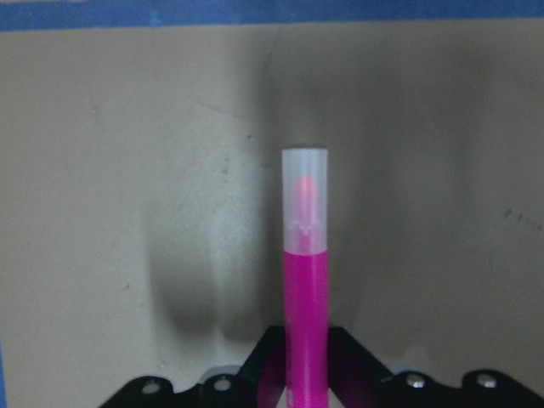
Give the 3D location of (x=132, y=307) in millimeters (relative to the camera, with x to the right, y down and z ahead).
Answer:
(-54, 39, 151)

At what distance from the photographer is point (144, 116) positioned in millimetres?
143

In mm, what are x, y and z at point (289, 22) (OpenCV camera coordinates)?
(5, -64, 138)

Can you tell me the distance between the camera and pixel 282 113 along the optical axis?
0.142 m

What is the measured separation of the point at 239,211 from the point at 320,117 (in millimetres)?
45

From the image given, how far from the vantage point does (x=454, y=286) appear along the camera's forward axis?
0.148 m

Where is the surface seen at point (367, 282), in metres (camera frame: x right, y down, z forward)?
(0.035, 0.029, 0.148)

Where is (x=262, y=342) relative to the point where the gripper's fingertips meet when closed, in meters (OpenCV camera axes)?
(-0.017, -0.010, -0.024)

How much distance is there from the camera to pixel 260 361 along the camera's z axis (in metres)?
0.121

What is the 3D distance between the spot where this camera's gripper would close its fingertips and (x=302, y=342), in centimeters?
2.4

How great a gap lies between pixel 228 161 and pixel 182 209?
0.025m

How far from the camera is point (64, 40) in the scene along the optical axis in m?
0.140

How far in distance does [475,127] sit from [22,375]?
0.197m

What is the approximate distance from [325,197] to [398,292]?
46 mm

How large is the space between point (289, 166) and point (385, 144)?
0.118 ft

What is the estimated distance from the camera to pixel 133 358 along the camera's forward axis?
15.3cm

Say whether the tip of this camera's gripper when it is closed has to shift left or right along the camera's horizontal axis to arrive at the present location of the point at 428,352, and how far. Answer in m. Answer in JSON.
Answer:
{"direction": "right", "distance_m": 0.047}

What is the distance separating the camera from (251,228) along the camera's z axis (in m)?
0.147

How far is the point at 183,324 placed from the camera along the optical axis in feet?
0.497

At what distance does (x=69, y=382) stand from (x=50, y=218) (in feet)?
0.216

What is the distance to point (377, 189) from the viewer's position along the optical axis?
0.144 metres
